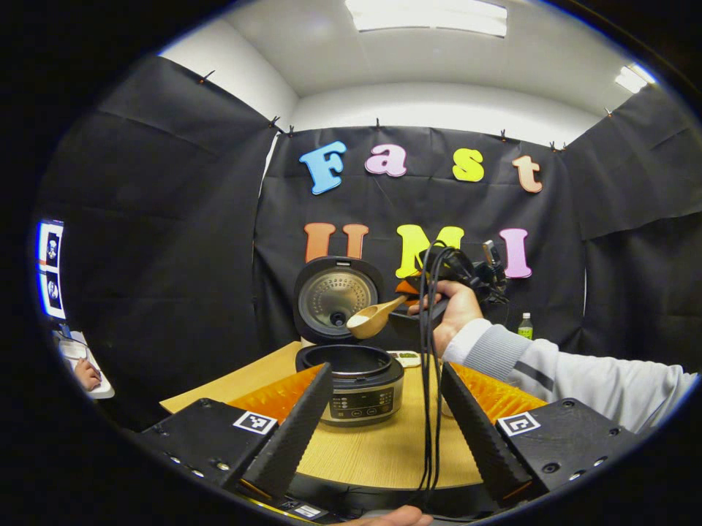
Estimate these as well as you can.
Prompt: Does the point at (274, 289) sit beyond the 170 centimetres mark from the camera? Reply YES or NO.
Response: NO.

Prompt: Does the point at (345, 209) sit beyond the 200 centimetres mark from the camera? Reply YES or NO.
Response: NO.

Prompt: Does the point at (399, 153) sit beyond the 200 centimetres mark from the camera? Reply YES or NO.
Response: NO.

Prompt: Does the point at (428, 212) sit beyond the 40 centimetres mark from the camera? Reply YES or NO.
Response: YES.

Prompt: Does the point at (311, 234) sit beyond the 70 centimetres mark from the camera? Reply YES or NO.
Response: YES.

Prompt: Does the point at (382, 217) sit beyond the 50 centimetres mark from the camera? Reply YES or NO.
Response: YES.

